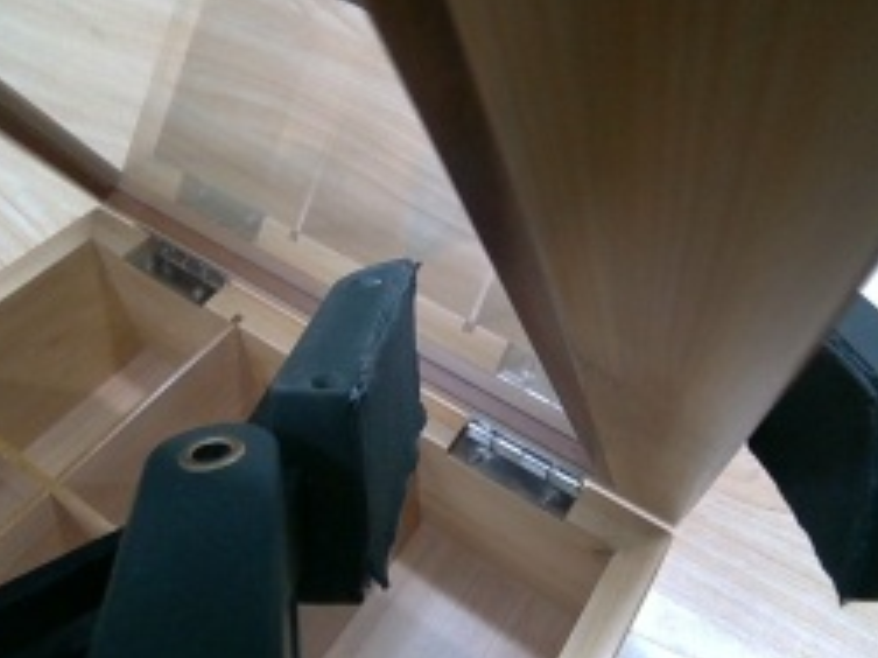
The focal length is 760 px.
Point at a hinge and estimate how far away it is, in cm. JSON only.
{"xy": [487, 449], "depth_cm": 22.1}
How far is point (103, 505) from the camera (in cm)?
22.3
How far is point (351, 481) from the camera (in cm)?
7.2
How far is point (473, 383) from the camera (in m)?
0.227
